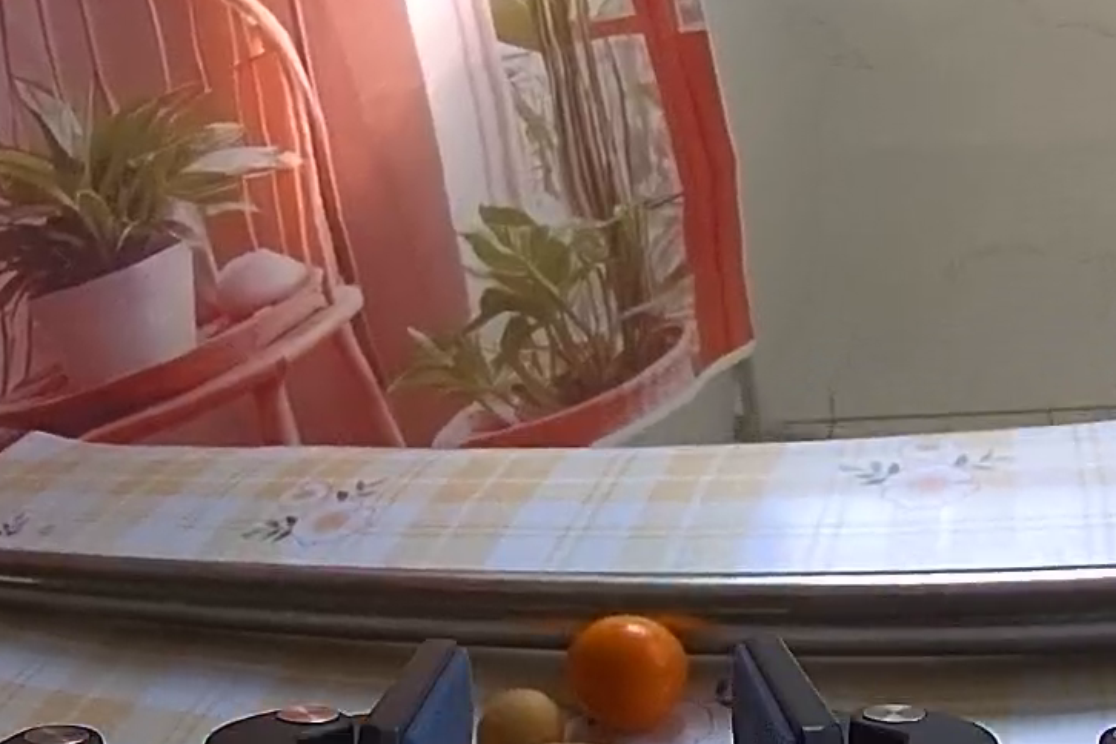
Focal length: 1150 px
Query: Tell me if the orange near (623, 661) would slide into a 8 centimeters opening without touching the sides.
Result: Yes.
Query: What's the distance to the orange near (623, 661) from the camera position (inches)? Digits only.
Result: 13.5
